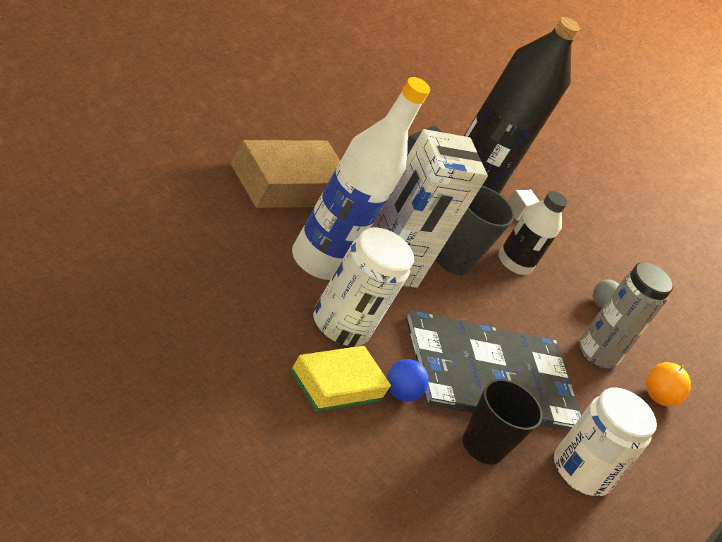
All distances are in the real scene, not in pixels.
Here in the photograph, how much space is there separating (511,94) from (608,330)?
0.350m

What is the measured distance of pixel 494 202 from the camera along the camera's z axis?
2.449 m

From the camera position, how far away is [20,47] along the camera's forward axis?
2.400 m

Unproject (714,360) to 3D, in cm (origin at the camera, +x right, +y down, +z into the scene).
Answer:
(50.6, 12.8, 257.9)

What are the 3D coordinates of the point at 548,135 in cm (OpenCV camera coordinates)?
(29.5, -21.2, 282.9)

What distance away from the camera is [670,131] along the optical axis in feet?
9.874

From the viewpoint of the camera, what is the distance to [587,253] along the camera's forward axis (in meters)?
2.636

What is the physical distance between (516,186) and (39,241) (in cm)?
82.2

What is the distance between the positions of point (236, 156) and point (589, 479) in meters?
0.634

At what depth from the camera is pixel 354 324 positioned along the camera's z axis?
221.6cm

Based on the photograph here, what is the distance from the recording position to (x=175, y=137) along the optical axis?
2.406m

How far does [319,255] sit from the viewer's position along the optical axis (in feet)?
7.545

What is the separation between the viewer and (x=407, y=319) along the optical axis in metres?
2.338

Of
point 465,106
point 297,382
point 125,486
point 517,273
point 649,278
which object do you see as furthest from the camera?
point 465,106

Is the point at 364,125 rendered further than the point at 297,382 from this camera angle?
Yes

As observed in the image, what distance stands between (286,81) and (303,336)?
0.532 metres

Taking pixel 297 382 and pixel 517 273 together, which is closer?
pixel 297 382
